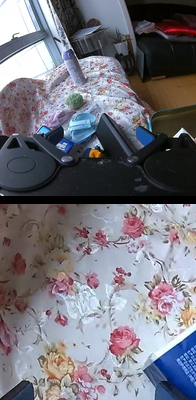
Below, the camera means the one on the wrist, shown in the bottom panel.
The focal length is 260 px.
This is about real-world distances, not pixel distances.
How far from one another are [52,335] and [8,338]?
0.036m

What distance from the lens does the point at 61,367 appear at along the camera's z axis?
0.198 m

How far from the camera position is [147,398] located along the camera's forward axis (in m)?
0.189

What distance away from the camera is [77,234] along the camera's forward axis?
0.242 meters

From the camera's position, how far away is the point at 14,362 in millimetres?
197

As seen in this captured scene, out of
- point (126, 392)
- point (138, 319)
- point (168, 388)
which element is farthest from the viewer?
point (138, 319)

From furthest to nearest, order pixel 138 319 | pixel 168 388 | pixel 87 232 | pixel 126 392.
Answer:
pixel 87 232 → pixel 138 319 → pixel 126 392 → pixel 168 388

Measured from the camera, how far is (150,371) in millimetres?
170

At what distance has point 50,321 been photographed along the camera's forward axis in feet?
0.691

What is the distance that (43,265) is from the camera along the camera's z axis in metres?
0.231

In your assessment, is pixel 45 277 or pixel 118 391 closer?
pixel 118 391

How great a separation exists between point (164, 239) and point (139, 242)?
23mm

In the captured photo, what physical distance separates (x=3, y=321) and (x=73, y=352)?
63mm

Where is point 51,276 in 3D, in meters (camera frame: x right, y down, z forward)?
(-0.041, -0.023, 0.227)

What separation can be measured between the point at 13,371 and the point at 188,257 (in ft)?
0.594

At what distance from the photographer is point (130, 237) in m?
0.240

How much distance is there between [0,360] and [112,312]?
0.098 meters

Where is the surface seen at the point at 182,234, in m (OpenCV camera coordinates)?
(0.079, -0.065, 0.233)

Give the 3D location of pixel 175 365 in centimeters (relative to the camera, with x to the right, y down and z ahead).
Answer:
(4.4, 3.5, 14.1)

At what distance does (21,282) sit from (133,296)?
0.095 meters

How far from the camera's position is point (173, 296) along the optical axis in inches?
8.63

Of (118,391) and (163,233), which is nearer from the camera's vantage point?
(118,391)
